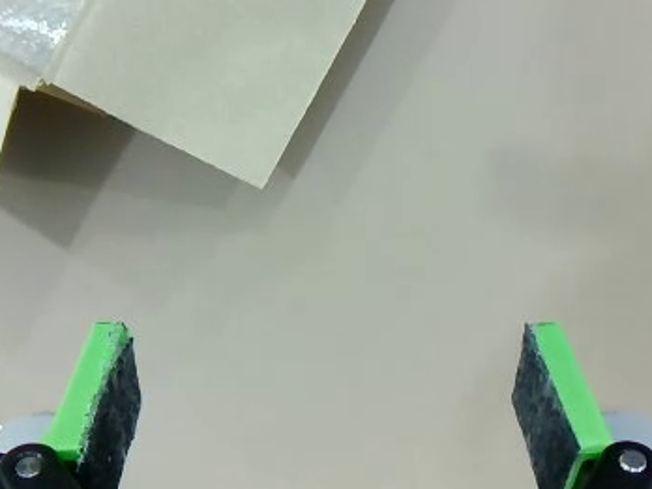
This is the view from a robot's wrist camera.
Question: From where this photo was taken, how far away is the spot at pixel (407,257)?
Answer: From the viewpoint of this photo, the spot at pixel (407,257) is 15.3 inches away.

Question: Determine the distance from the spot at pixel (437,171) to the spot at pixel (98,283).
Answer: The actual distance between the spot at pixel (437,171) and the spot at pixel (98,283) is close to 8.6 inches.

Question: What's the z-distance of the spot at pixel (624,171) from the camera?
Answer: The camera sees the spot at pixel (624,171) at a depth of 14.8 inches.

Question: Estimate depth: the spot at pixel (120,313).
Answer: The distance between the camera and the spot at pixel (120,313) comes out to 16.0 inches.

